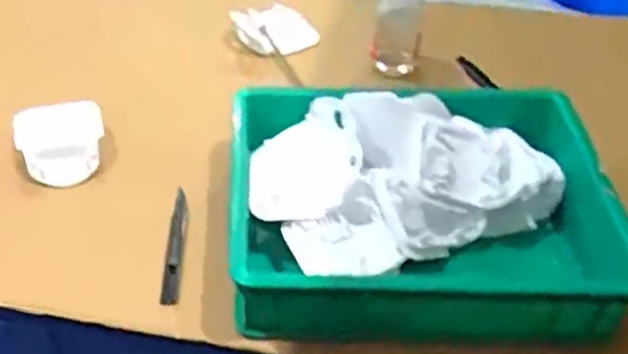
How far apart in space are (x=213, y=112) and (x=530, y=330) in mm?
418

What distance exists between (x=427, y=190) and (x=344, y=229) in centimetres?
8.3

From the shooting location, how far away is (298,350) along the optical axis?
614 mm

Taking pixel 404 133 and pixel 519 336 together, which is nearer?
pixel 519 336

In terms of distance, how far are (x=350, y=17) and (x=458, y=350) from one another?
44.7cm

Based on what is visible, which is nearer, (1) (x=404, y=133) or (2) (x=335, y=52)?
(1) (x=404, y=133)

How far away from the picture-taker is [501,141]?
70.0 centimetres

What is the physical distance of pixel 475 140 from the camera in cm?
69.3

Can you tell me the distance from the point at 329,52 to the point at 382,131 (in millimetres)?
213

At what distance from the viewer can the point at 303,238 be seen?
2.156ft

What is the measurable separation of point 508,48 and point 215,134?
0.363 meters

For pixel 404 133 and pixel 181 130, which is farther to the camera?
pixel 181 130

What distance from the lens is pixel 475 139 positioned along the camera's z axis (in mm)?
693

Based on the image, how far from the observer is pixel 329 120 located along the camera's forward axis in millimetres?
729

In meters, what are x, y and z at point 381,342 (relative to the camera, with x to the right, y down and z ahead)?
(0.057, 0.140, 0.620)

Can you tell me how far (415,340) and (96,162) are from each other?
1.228 feet

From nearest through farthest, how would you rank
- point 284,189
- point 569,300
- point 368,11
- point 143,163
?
point 569,300
point 284,189
point 143,163
point 368,11

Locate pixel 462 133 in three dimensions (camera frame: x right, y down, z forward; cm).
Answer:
(13.6, -3.9, 69.1)

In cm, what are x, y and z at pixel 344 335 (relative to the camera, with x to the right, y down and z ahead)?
(2.5, 13.5, 61.8)

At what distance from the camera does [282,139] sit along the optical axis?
74.1cm

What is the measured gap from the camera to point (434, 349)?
617mm

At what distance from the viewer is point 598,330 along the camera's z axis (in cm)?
61.8

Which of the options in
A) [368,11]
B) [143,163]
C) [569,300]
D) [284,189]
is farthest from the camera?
[368,11]
